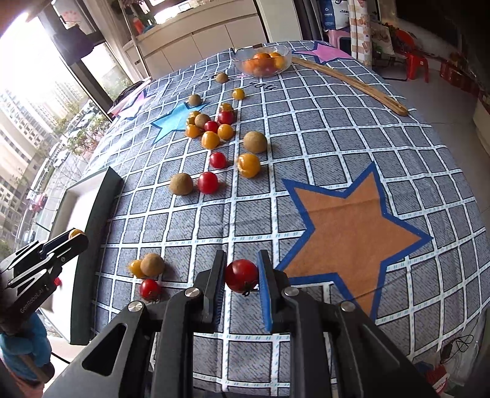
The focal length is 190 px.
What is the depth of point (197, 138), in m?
0.264
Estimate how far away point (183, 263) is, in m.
0.173
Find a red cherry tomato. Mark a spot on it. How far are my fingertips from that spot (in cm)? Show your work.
Where the fingertips would meet: at (241, 260), depth ≈ 12.9 cm
Red cherry tomato: at (241, 275), depth ≈ 9.8 cm
Forward = object depth − fingertip depth = 9.8 − 12.9 = -3.1 cm
Right of the fingertips ≈ 0.0 cm
Down from the fingertips ≈ 0.0 cm
Total distance = √(forward² + right² + down²) = √((-3.1)² + 0.0² + 0.0²) = 3.1 cm
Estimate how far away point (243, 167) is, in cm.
18.6
